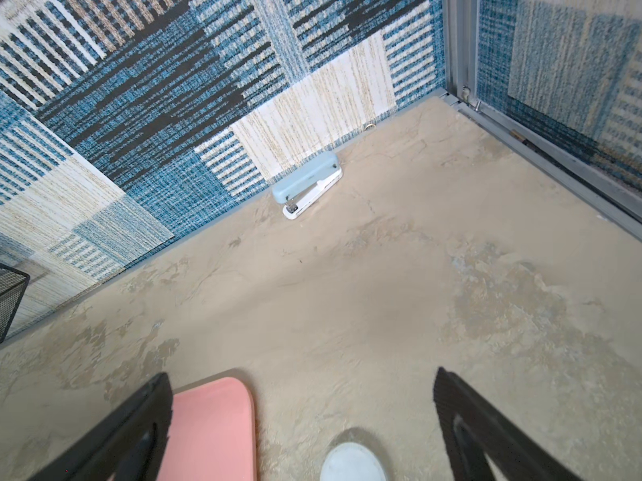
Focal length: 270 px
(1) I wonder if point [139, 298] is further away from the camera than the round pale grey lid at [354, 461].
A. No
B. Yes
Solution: B
